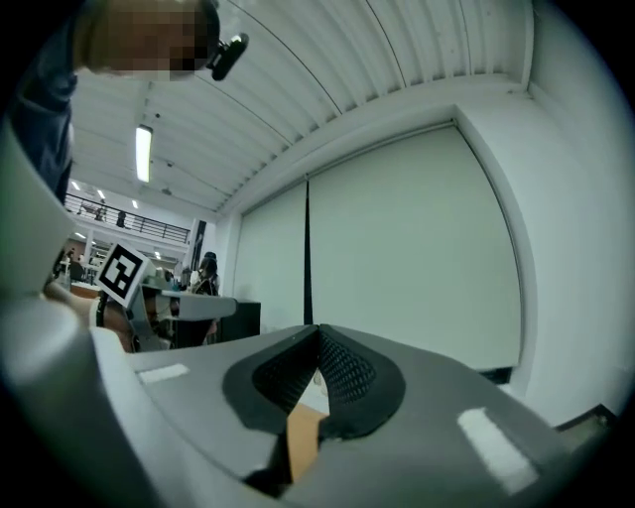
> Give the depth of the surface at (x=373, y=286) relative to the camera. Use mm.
Approximately 1097 mm.
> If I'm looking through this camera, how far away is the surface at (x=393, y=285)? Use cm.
Estimated at 100.5 cm.
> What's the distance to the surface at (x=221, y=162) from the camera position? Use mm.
Close to 1767 mm.
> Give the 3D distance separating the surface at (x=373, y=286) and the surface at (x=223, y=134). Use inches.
Close to 91.4 in.
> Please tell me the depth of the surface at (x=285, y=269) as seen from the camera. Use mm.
The surface at (x=285, y=269) sits about 1724 mm away.
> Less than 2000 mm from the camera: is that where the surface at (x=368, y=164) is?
Yes.
